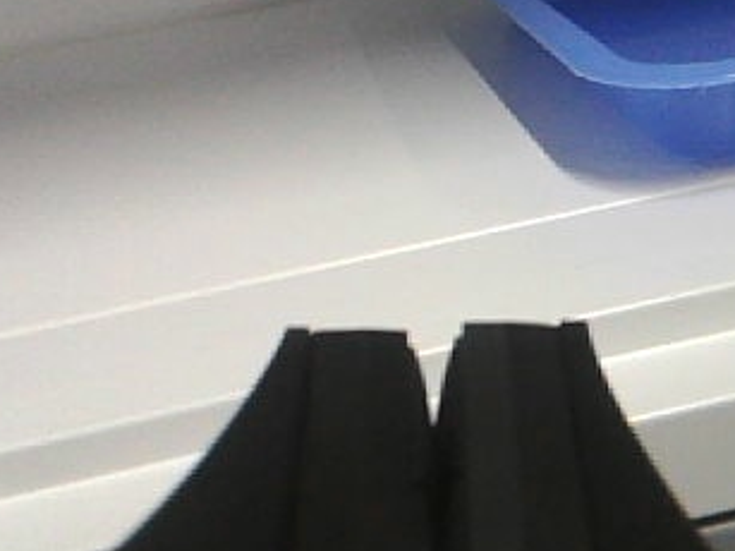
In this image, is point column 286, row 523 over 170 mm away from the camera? No
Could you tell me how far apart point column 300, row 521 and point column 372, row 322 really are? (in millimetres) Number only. 180
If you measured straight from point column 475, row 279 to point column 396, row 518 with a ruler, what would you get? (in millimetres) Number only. 190
